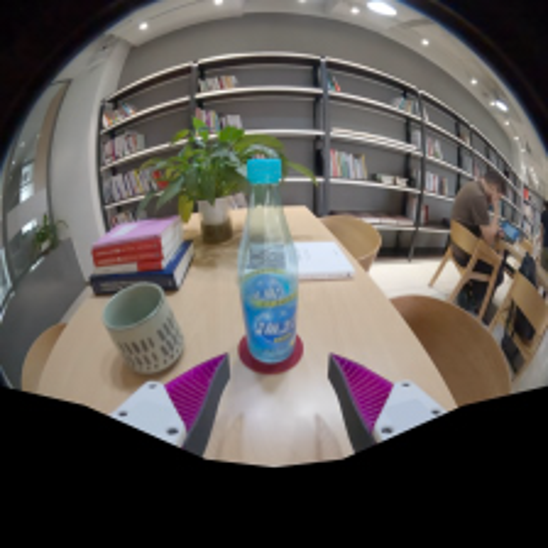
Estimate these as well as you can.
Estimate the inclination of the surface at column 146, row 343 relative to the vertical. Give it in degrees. 3°
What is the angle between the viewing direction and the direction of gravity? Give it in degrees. 60°
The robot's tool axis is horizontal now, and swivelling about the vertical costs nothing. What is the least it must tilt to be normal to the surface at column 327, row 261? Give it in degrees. 89°
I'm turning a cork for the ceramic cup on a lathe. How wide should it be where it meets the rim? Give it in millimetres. 89 mm
